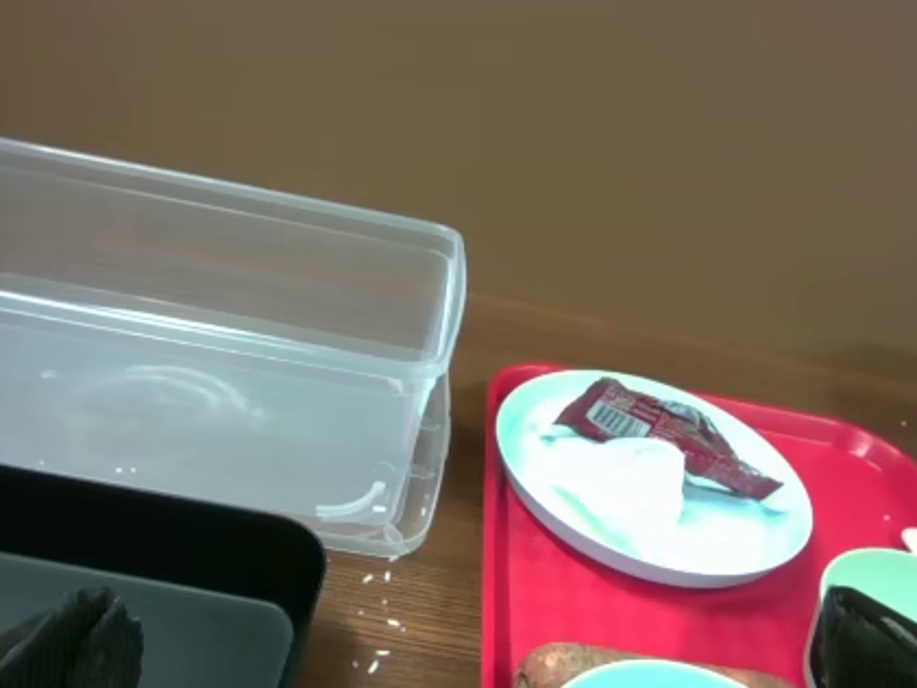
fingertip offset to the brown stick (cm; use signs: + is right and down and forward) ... +3.0, +14.1, +11.9
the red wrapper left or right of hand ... right
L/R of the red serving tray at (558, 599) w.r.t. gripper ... right
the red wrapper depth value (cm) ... 39.1
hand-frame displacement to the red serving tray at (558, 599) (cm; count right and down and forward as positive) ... +3.9, +17.0, +18.2
